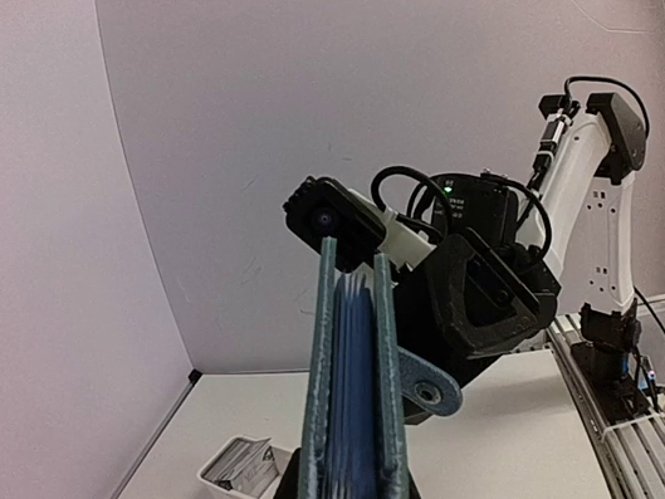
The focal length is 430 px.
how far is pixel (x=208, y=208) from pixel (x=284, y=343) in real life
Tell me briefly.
The straight-line distance between pixel (x=284, y=343) and pixel (x=208, y=208) is 12.1 inches.
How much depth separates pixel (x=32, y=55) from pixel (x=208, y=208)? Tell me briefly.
Pixel (x=208, y=208) is more remote from the camera than pixel (x=32, y=55) by 10.0 inches.
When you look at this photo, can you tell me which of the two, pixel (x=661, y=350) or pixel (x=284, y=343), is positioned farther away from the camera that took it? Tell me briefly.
In this photo, of pixel (x=661, y=350) and pixel (x=284, y=343), the more distant one is pixel (x=284, y=343).
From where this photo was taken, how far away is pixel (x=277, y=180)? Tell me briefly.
Pixel (x=277, y=180) has a depth from the camera of 29.0 inches.
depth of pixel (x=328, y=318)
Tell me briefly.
The camera sees pixel (x=328, y=318) at a depth of 3.5 inches.
